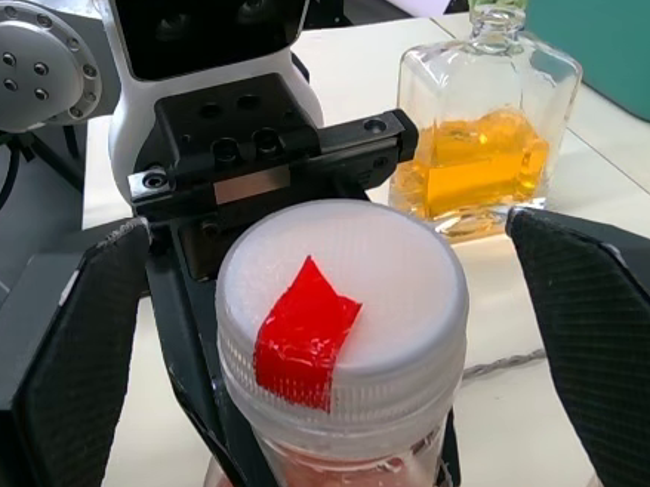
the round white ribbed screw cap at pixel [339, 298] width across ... 35mm
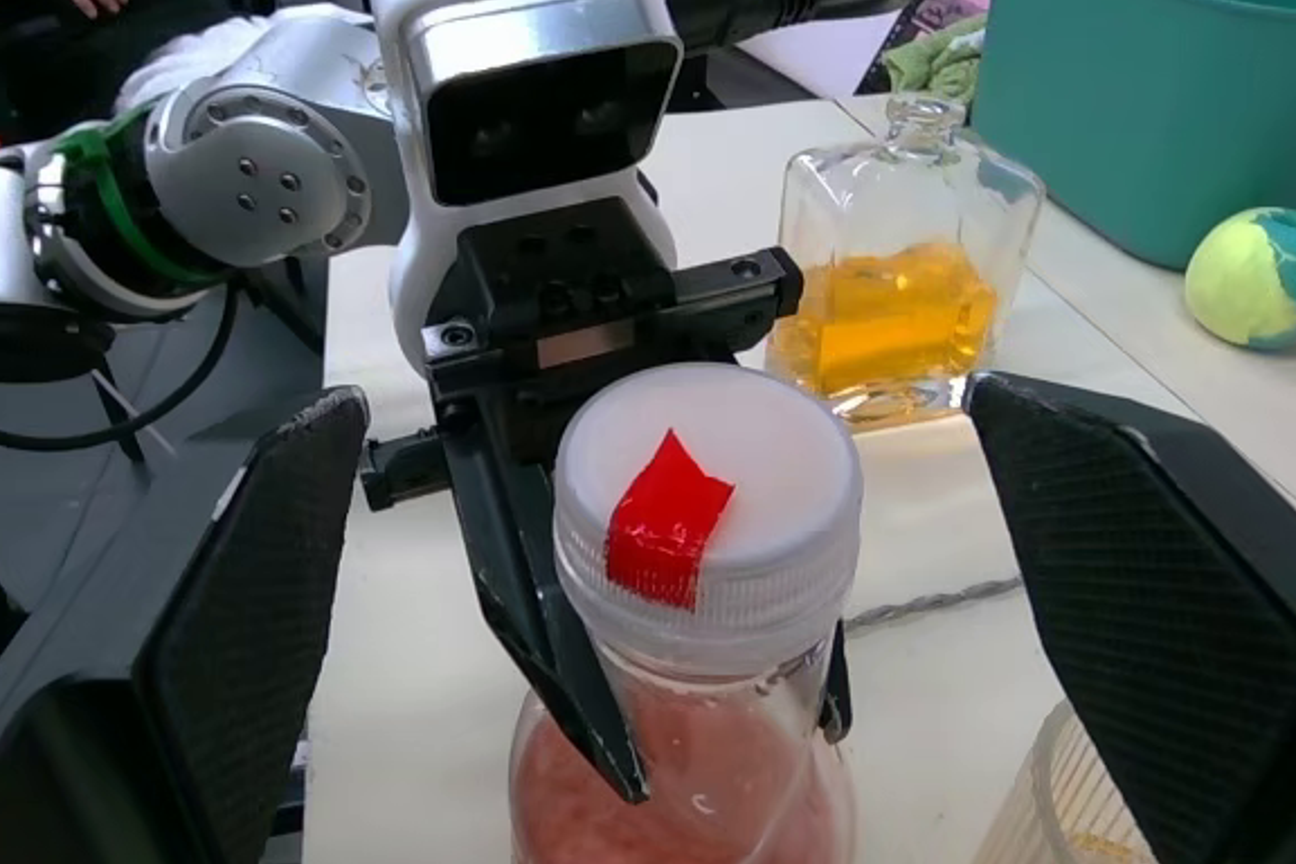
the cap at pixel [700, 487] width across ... 35mm
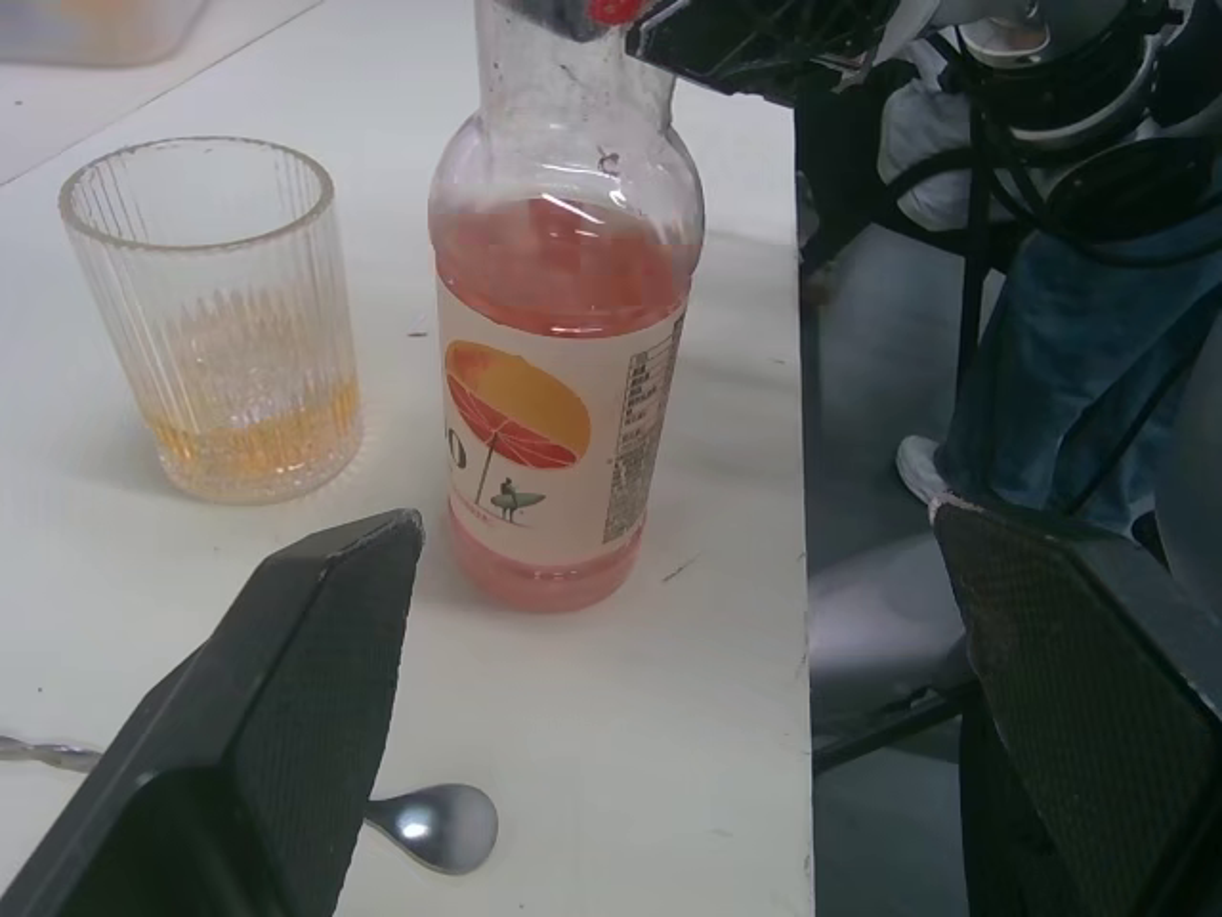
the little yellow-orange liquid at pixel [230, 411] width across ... 63mm
